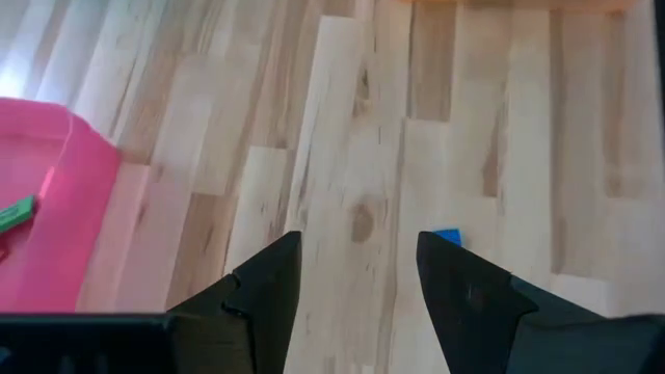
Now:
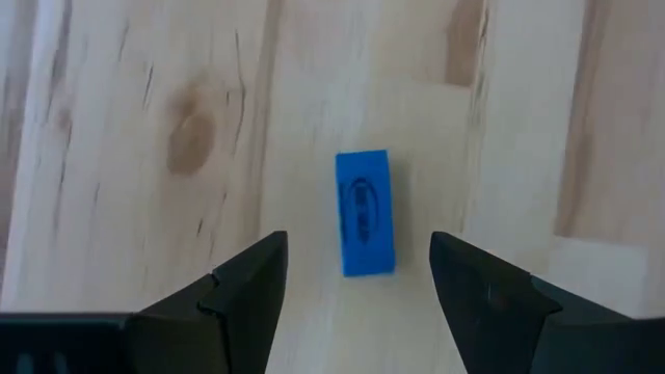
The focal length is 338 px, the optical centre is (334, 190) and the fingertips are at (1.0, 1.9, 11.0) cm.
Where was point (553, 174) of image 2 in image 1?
[546, 239]
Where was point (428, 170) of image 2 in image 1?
[480, 239]
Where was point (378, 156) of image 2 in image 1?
[456, 232]
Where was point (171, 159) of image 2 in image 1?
[353, 235]
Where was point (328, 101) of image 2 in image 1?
[427, 205]
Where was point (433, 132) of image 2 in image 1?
[481, 220]
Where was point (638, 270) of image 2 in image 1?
[603, 294]
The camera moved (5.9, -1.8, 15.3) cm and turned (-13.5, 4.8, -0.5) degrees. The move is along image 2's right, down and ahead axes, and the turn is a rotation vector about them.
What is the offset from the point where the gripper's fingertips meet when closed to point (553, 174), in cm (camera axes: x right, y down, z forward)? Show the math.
Same point in image 1: (546, 239)
Lens distortion: small
With the camera's turn undone = (546, 239) rotated by (13.5, -4.8, 0.5) degrees = (507, 160)
Disparity in x = 507 - 553 = -46 px
Pixels from centre = 507 - 334 = 173 px
Depth = (focal length · move right - pixels from centre · move ahead) / disparity = (338 · 5.9 - 173 · 15.3) / (-46) = (1994.2 - 2646.9) / (-46) = -652.7 / (-46) = 14.2 cm
Right of the camera = (x - centre x) · depth / focal length = (553 - 334) · 14.2 / 338 = 9.2 cm
Down from the camera = (y - centre y) · depth / focal length = (174 - 190) · 14.2 / 338 = -0.7 cm
Offset = (right, down, depth) - fingertips = (9.2, -0.7, 14.2) - (1.0, 1.9, 11.0) = (8.2, -2.6, 3.2) cm
Is that point where the fingertips would close? no
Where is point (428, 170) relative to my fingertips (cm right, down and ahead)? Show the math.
Same point in image 1: (480, 239)
Lens distortion: small
With the camera's turn undone = (480, 239) rotated by (13.5, -4.8, 0.5) degrees = (447, 160)
Disparity in x = 447 - 428 = 19 px
Pixels from centre = 447 - 334 = 113 px
Depth = (focal length · move right - pixels from centre · move ahead) / disparity = (338 · 5.9 - 113 · 15.3) / 19 = (1994.2 - 1728.9) / 19 = 265.3 / 19 = 14.0 cm
Right of the camera = (x - centre x) · depth / focal length = (428 - 334) · 14.0 / 338 = 3.9 cm
Down from the camera = (y - centre y) · depth / focal length = (170 - 190) · 14.0 / 338 = -0.8 cm
Offset = (right, down, depth) - fingertips = (3.9, -0.8, 14.0) - (1.0, 1.9, 11.0) = (2.9, -2.7, 3.0) cm
Is that point where the fingertips would close? no
